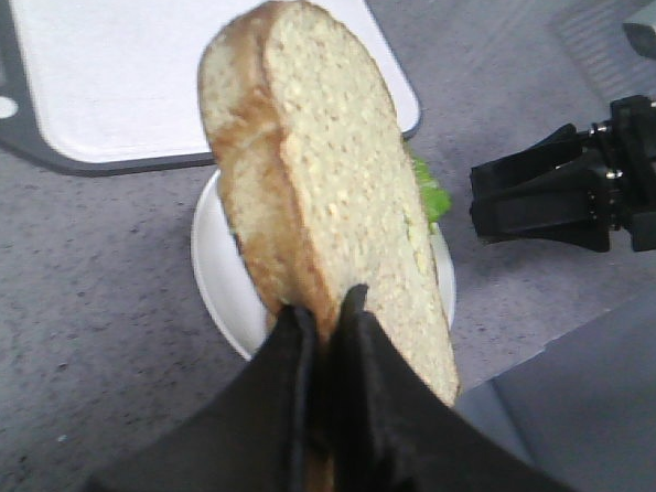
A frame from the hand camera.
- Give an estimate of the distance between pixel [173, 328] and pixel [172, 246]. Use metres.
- 0.051 metres
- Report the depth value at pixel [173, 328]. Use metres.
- 0.303 metres
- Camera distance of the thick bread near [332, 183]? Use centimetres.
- 12.6 centimetres
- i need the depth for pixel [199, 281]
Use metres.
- 0.298 metres
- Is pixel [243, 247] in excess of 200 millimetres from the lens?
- Nope
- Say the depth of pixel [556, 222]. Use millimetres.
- 303 millimetres
